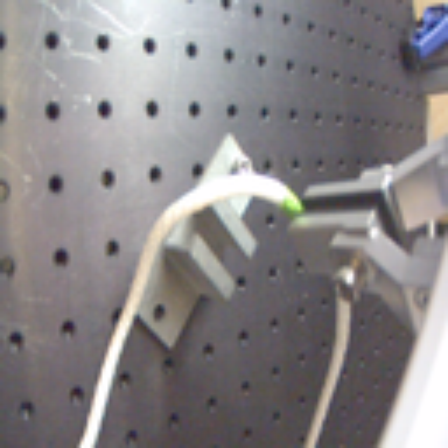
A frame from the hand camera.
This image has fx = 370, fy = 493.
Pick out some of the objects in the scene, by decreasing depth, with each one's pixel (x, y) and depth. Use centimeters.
- blue plastic part: [432, 29], 32.3 cm
- gray metal bracket: [190, 267], 17.3 cm

